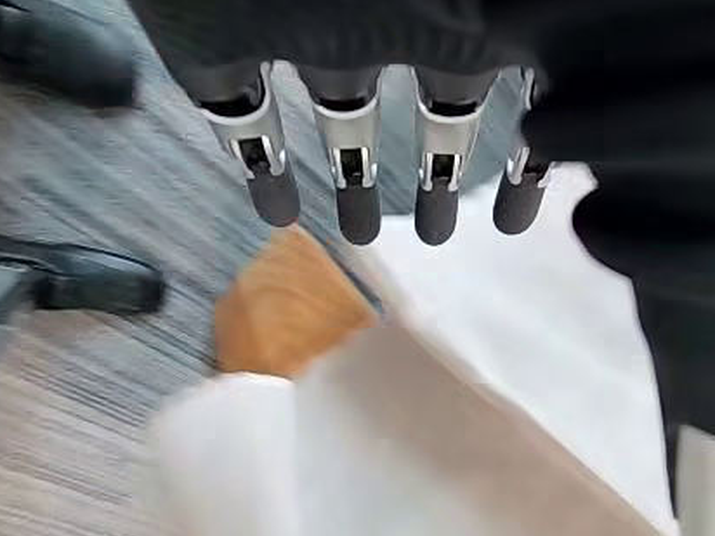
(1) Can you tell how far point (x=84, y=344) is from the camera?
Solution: Approximately 23.1 in.
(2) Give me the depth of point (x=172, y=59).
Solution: Approximately 3.6 in.
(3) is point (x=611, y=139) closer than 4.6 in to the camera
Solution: Yes.
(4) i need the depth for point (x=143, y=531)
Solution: Approximately 26.5 in.
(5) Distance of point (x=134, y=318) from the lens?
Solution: Approximately 23.6 in.
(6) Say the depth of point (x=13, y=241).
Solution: Approximately 20.8 in.
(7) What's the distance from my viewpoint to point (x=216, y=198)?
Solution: Approximately 23.6 in.
